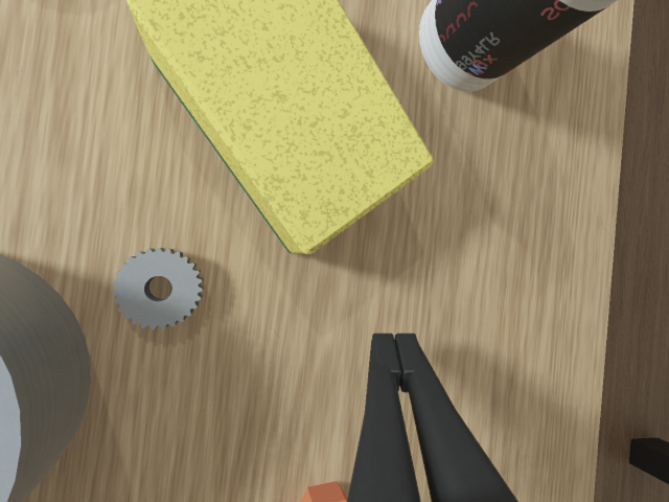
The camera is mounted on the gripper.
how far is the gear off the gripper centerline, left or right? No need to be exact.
10 centimeters to the left
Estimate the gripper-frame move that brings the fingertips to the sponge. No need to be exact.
4 centimeters to the left / 9 centimeters up / 2 centimeters forward
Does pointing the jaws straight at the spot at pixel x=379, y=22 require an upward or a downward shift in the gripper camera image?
Up
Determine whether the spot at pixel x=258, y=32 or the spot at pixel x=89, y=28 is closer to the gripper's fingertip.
The spot at pixel x=258, y=32
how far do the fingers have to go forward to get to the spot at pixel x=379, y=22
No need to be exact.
Roughly 10 centimeters
